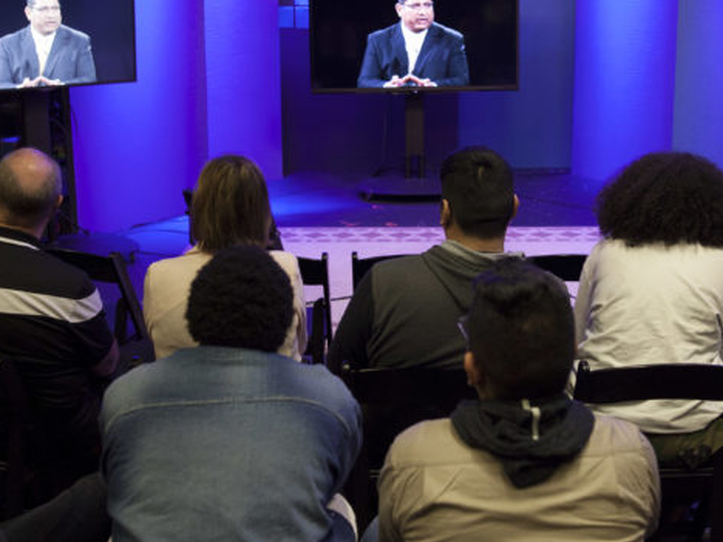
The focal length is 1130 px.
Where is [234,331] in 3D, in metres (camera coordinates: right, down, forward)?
(-0.23, 0.11, 2.11)

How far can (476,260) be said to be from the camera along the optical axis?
288cm

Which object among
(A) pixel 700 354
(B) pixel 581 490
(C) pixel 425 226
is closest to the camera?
(B) pixel 581 490

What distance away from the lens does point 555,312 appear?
1.97 metres

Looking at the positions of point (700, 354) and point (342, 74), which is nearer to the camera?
point (700, 354)

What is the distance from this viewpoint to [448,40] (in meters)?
7.78

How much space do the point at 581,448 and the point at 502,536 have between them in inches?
7.7

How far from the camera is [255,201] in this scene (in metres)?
3.28

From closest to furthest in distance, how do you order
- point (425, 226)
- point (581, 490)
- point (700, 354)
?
point (581, 490), point (700, 354), point (425, 226)

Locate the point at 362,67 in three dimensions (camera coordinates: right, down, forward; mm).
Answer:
(7, -1426, 7819)

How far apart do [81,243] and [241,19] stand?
211 centimetres

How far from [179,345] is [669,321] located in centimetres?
129

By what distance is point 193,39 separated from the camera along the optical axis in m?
7.72

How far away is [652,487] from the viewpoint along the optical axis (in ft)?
6.37

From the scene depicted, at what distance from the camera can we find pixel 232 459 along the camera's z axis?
1.96 metres

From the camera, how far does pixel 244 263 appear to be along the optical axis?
2.18 meters

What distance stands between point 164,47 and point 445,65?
1.92m

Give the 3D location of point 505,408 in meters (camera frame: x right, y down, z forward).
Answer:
(0.25, 0.23, 1.91)

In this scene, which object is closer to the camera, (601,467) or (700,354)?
(601,467)

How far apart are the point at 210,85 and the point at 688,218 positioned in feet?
17.6

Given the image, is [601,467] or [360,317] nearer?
[601,467]

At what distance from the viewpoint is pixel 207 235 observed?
3.28 m

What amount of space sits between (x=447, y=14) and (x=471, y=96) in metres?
1.17
